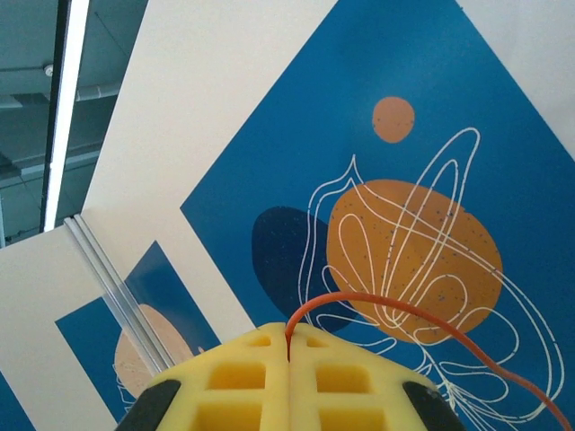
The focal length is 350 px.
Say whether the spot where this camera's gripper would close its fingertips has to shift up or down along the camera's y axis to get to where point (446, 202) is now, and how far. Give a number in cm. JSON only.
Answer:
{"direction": "up", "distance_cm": 4.4}

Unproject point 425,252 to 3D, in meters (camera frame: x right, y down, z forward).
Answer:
(0.117, 0.031, 0.295)

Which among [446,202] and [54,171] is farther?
[54,171]

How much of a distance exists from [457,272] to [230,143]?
26.4 cm

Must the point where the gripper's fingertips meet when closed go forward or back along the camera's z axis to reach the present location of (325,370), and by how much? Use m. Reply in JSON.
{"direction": "back", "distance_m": 0.023}

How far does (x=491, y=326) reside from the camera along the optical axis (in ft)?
0.92

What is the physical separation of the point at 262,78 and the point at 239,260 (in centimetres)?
23.8

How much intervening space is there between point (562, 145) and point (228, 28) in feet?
0.96

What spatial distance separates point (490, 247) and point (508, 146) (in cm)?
7.6

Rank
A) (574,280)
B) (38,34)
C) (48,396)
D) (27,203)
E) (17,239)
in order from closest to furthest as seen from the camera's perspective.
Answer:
(574,280) < (48,396) < (38,34) < (27,203) < (17,239)

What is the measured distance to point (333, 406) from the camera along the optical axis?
0.192 feet

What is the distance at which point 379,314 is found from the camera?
35.2 cm

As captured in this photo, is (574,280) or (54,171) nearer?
(574,280)

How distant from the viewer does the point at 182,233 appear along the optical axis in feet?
1.77

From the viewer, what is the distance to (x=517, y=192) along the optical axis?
9.28 inches

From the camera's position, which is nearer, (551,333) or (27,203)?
(551,333)

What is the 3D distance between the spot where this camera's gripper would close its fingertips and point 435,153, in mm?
215

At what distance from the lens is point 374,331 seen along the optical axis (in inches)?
14.35

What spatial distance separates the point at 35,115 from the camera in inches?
98.99

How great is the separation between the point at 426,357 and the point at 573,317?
0.13m

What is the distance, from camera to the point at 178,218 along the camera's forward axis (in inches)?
21.03

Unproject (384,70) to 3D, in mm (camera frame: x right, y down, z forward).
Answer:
(74, -108, 262)

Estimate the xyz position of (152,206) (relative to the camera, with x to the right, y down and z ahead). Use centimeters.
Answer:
(-21.7, -1.5, 57.2)

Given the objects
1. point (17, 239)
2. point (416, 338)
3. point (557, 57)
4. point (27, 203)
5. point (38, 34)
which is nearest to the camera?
point (557, 57)

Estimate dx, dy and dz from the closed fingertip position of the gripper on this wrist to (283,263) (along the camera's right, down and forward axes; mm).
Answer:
(-4, 23, 323)

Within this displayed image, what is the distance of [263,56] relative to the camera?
32.7cm

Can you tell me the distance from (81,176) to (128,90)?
3864mm
